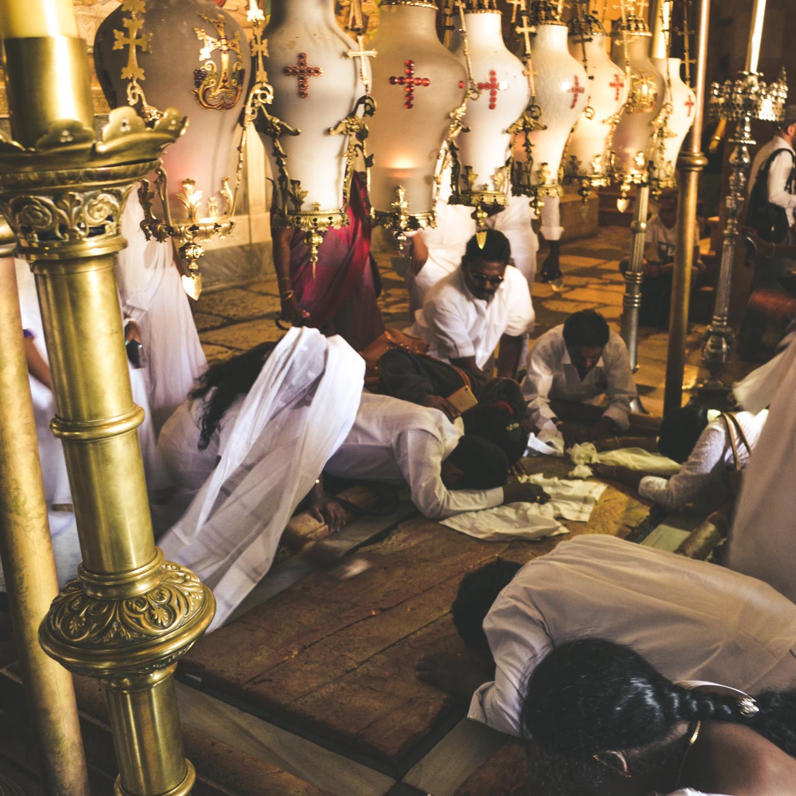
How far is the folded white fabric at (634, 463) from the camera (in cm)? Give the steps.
Edge pixels: (600, 452), (678, 471)
Real span ≈ 37.2 cm
Span in pixels = √((678 - 600)² + (471 - 452)²) = 80 px
Focal length ≈ 870 px
Depth = focal length × real span / span in pixels = 870 × 37.2 / 80 = 404.6 cm
